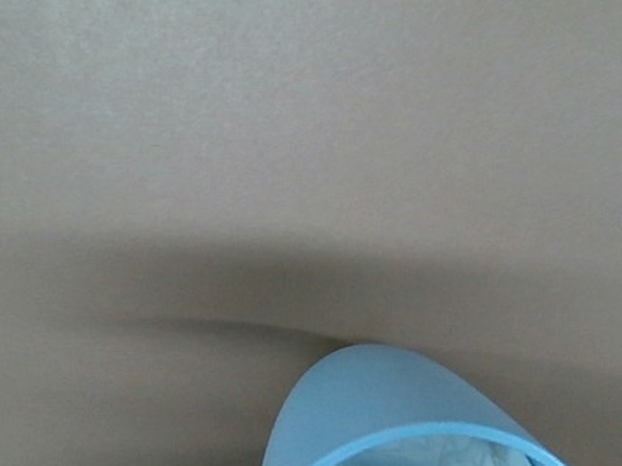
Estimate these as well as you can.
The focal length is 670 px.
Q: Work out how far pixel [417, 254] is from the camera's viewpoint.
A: Roughly 244mm.
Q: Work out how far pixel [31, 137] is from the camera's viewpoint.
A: Roughly 224mm.
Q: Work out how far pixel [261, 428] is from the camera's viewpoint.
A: Roughly 247mm.
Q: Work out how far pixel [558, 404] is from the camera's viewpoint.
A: Roughly 258mm.
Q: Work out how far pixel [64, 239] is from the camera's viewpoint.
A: Roughly 230mm.
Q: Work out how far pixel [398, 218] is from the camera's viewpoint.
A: Roughly 241mm.
